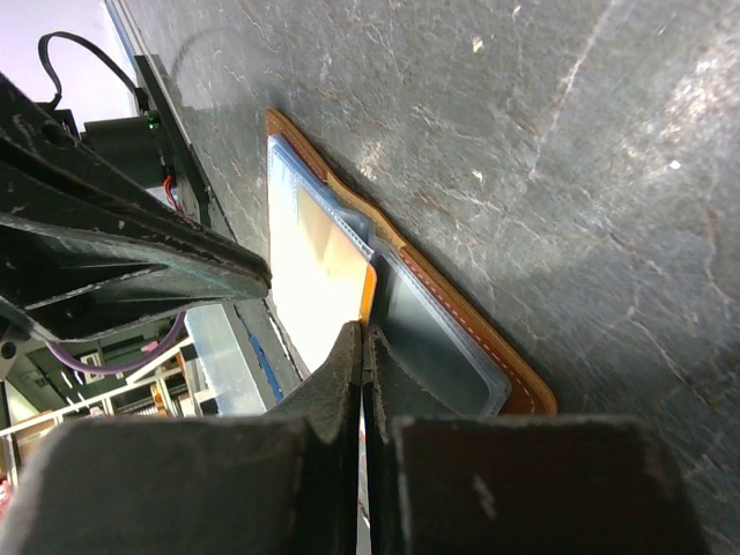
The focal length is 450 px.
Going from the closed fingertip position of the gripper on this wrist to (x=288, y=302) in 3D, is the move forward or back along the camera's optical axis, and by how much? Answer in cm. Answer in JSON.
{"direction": "forward", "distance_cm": 7.6}

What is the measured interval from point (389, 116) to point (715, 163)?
0.079 meters

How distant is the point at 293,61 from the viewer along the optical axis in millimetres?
162

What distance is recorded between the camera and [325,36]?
13.8 centimetres

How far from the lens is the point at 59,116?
339 millimetres

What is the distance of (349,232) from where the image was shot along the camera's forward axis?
0.478 ft

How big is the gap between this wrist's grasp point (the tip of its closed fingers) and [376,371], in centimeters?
4.9

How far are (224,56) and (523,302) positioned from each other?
203 mm

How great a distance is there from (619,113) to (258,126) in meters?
0.176

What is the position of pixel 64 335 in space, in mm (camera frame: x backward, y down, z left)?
(-164, 21, 111)

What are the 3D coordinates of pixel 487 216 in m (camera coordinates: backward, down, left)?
(-0.101, -0.014, -0.027)

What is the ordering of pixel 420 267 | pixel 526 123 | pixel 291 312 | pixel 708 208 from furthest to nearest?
pixel 291 312 → pixel 420 267 → pixel 526 123 → pixel 708 208

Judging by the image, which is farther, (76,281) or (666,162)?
(76,281)

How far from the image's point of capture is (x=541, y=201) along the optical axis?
0.087 metres

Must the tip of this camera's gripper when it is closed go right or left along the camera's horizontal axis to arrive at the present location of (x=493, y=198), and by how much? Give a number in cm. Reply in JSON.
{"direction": "right", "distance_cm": 2.9}

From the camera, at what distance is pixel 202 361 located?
727 millimetres

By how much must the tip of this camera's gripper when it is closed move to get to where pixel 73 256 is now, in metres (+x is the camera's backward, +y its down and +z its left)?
(-0.002, -0.025, 0.097)

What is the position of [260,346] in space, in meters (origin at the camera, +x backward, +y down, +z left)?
(-0.335, 0.050, 0.079)

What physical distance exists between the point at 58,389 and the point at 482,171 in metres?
4.350

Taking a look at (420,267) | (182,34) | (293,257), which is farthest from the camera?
(182,34)

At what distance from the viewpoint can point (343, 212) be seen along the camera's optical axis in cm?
14.8

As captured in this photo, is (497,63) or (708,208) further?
(497,63)

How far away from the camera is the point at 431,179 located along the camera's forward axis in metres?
0.114

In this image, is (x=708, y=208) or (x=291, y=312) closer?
(x=708, y=208)

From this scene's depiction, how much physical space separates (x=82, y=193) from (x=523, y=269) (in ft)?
0.433

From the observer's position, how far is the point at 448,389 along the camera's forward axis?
0.413 ft

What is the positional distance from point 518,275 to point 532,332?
0.043 feet
